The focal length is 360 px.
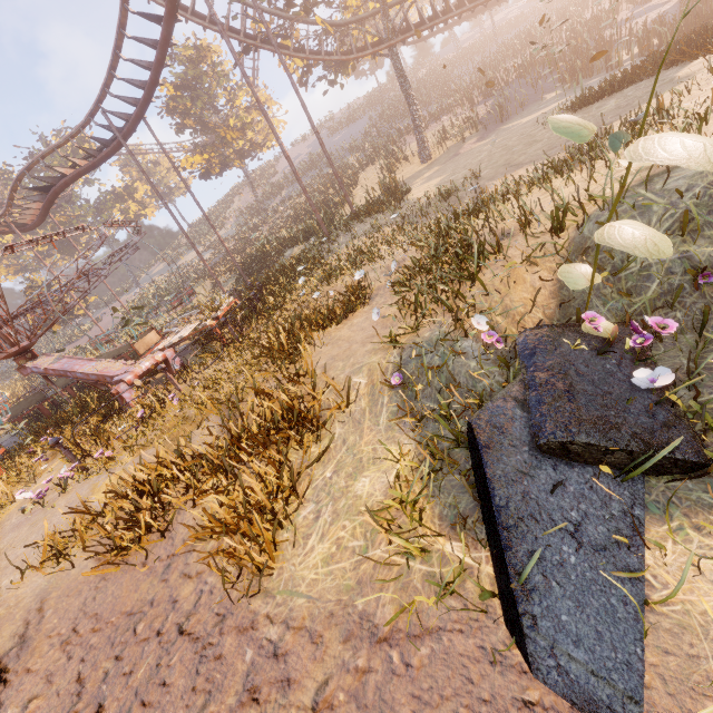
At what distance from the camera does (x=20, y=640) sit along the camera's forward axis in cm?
319

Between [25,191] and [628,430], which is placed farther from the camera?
[25,191]

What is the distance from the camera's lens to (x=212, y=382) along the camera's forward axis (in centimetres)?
655

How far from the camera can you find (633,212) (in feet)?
10.2

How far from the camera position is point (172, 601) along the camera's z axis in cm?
307

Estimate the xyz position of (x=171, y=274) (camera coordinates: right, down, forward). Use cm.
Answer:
(-2532, -1118, 4866)

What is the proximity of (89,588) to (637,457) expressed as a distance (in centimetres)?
486

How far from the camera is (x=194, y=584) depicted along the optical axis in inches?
122

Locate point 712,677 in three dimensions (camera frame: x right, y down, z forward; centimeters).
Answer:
(137, 124, 137)

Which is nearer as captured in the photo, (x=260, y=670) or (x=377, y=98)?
(x=260, y=670)

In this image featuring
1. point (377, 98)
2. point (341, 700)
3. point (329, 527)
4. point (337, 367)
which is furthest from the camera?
point (377, 98)

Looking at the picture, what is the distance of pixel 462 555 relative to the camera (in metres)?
2.21

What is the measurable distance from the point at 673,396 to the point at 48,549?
5998 mm

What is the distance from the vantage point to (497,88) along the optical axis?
1030 inches

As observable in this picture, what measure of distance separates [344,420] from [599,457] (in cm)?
252

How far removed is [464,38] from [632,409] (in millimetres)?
96069

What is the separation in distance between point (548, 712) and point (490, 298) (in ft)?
10.1

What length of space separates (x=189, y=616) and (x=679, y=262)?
4.89 metres

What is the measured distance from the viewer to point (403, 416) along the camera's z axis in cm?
350

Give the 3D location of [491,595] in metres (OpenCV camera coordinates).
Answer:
(0.68, 1.20, 1.79)

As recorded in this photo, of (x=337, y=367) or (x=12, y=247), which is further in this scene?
(x=12, y=247)

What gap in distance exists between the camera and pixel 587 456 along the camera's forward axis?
2072 mm

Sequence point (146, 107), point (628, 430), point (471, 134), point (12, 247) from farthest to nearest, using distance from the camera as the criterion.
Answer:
1. point (471, 134)
2. point (146, 107)
3. point (12, 247)
4. point (628, 430)
